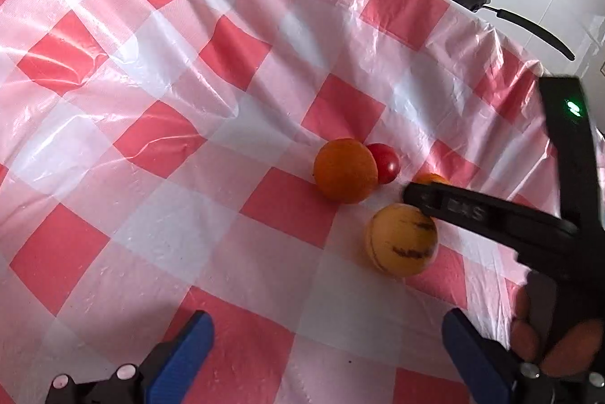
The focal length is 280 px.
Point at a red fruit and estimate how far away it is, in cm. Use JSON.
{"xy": [386, 157], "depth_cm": 21.0}
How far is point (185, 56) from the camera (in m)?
0.161
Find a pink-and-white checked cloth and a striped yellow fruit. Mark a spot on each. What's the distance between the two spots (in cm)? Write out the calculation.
Pink-and-white checked cloth: at (159, 94), depth ≈ 15.7 cm
Striped yellow fruit: at (401, 238), depth ≈ 14.5 cm
Difference across the image ≈ 19.6 cm
Depth difference = 15.7 - 14.5 = 1.2 cm
Total distance = sqrt(difference across the image^2 + depth difference^2) = sqrt(19.6^2 + 1.2^2) = 19.6 cm
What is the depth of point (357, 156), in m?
0.175
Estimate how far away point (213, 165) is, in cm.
17.9
